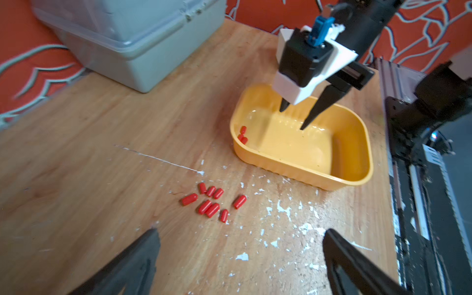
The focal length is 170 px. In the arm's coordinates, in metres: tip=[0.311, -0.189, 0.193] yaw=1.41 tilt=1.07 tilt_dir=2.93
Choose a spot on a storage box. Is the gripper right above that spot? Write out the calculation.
Storage box: at (131, 39)
Where the gripper would land: (227, 253)
Gap right in the image: about -0.182 m
Gap up in the image: about 0.291 m
Image right, in the arm's axes = (cos(yaw), sin(yaw)) = (cos(1.41), sin(1.41)) = (0.160, 0.987)
Image up, in the arm's axes = (-sin(yaw), cos(yaw)) = (-0.987, 0.160)
Move = gap right * image right + gap up * image up = -0.182 * (0.160, 0.987) + 0.291 * (-0.987, 0.160) = (-0.316, -0.133) m
New position = tip + move = (0.311, -0.189) + (-0.316, -0.133) = (-0.005, -0.322) m
Length of the move = sqrt((-0.316)^2 + (-0.133)^2) = 0.343 m
Lined up (within 0.02 m)? 0.343 >= 0.02, so no
